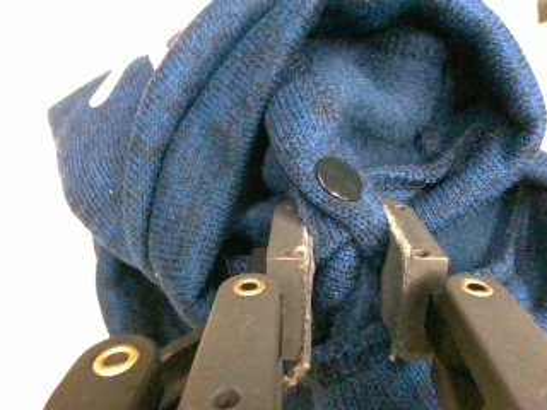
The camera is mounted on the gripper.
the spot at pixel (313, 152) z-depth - 87mm
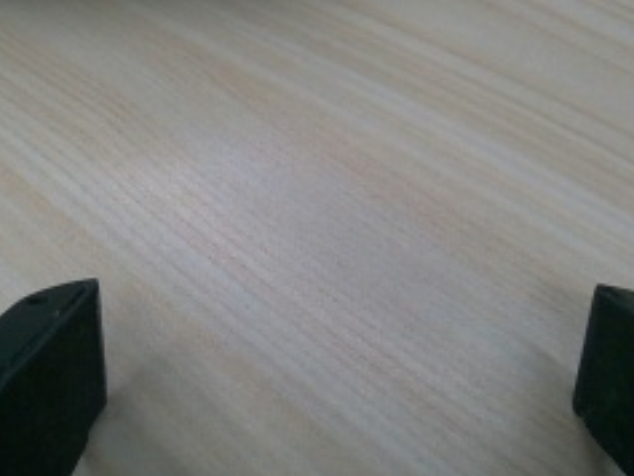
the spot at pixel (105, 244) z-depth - 117mm
